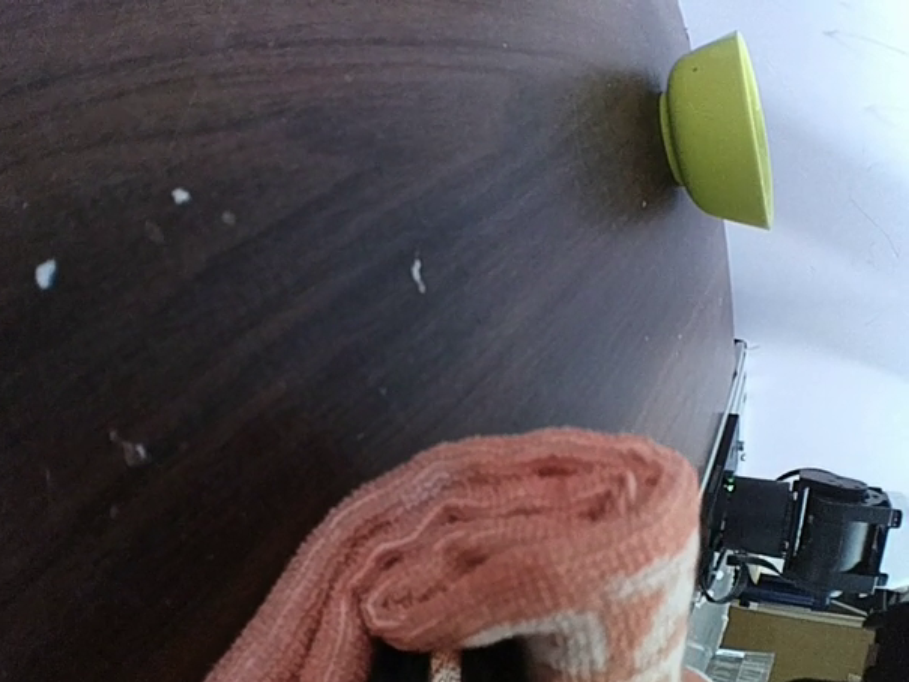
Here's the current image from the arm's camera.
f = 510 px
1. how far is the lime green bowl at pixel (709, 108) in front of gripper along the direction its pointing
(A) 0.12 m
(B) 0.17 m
B
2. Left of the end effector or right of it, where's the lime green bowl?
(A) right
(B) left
A
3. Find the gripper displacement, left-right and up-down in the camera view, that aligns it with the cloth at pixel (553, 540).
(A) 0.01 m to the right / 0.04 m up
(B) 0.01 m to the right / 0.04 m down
A
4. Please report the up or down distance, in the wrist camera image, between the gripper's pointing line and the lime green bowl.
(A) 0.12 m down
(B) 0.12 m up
B
